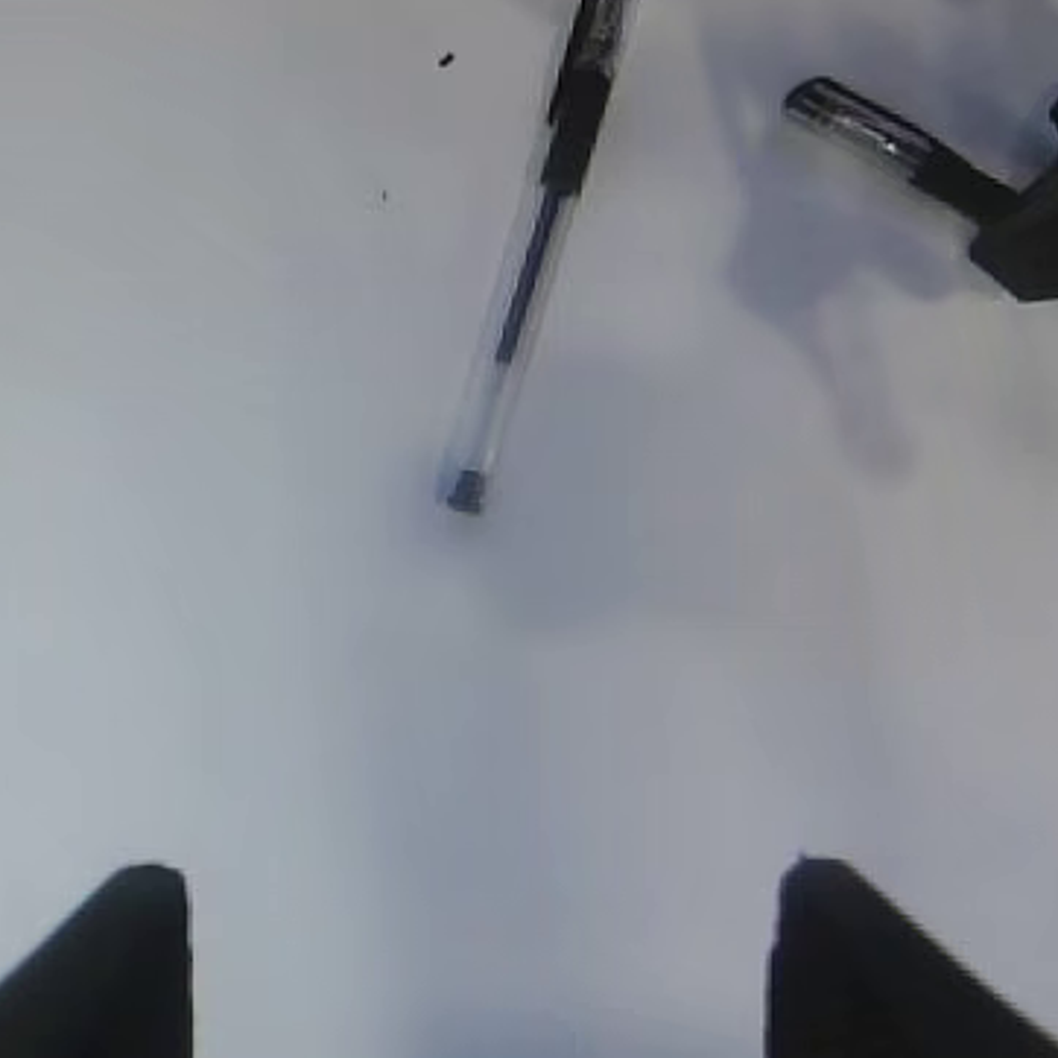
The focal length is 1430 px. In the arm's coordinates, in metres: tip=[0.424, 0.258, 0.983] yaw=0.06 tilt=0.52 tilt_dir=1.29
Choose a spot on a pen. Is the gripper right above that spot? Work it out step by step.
Pen: at (588, 65)
Where the gripper would land: (294, 831)
Error right in the picture: about 0.066 m
Error up in the picture: about 0.184 m
Picture right, in the arm's axes = (cos(yaw), sin(yaw)) = (cos(0.06), sin(0.06)) = (0.998, 0.060)
Picture up, in the arm's axes = (-sin(yaw), cos(yaw)) = (-0.060, 0.998)
Move = error right * picture right + error up * picture up = 0.066 * (0.998, 0.060) + 0.184 * (-0.060, 0.998) = (0.055, 0.188) m
Target = tip + move = (0.424, 0.258) + (0.055, 0.188) = (0.479, 0.446) m
Distance to move = sqrt(0.055^2 + 0.188^2) = 0.196 m
Lined up (within 0.02 m)? 0.196 >= 0.02, so no
